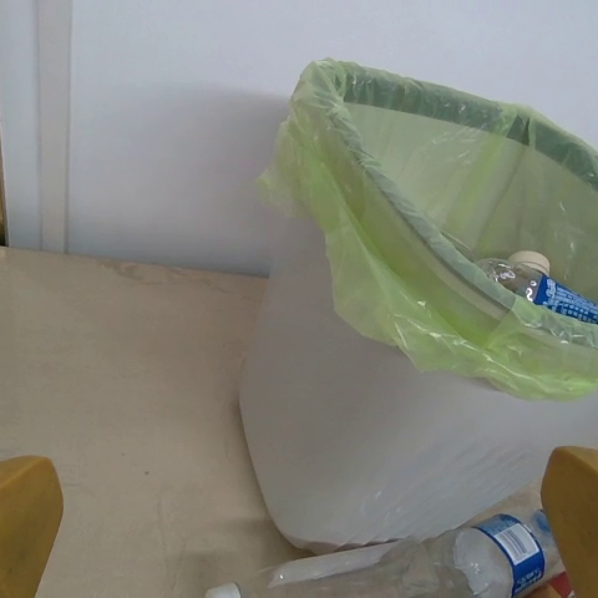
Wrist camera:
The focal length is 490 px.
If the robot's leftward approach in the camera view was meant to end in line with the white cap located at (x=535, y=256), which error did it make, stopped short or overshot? Overshot
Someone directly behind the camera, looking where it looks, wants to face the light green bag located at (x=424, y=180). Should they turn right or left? Right
